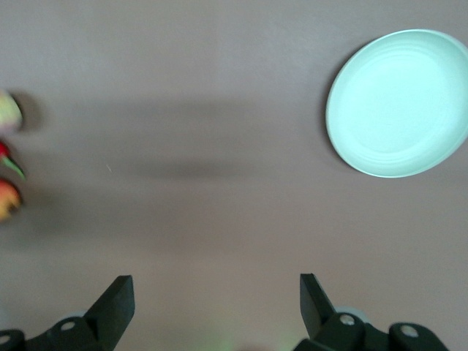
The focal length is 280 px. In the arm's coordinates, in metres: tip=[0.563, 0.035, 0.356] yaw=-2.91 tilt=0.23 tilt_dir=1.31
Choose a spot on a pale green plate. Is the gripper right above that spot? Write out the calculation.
Pale green plate: pixel (397, 105)
Where the gripper would land: (249, 147)
Error right in the image ~ 0.241 m
Error up in the image ~ 0.072 m
Image right, in the arm's axes = (cos(yaw), sin(yaw)) = (cos(-2.91), sin(-2.91)) = (-0.973, -0.230)
Image up, in the arm's axes = (-sin(yaw), cos(yaw)) = (0.230, -0.973)
Move = error right * image right + error up * image up = 0.241 * (-0.973, -0.230) + 0.072 * (0.230, -0.973) = (-0.218, -0.125) m
New position = tip + move = (0.563, 0.035) + (-0.218, -0.125) = (0.345, -0.090) m
Distance to move = sqrt((-0.218)**2 + (-0.125)**2) = 0.251 m
Lined up (within 0.02 m)? 0.251 >= 0.02, so no
